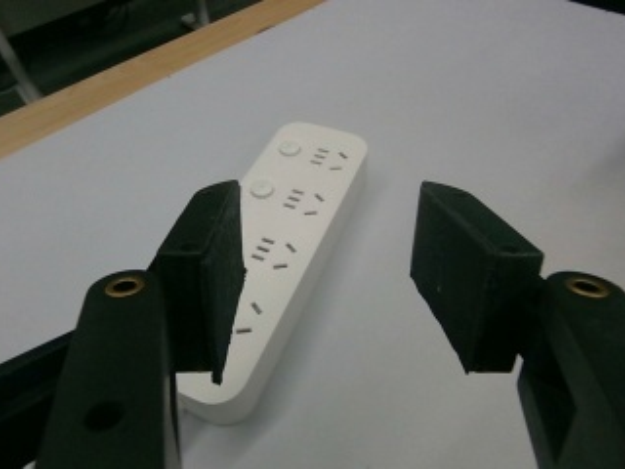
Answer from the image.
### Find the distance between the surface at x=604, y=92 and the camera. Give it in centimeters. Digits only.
37.8

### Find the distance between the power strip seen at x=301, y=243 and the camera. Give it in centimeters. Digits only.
24.6

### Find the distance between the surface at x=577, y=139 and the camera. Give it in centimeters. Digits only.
34.1

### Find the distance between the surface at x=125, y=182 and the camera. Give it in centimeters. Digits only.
32.7

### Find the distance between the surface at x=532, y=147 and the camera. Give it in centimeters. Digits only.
33.7

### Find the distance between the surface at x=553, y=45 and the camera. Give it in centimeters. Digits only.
42.9

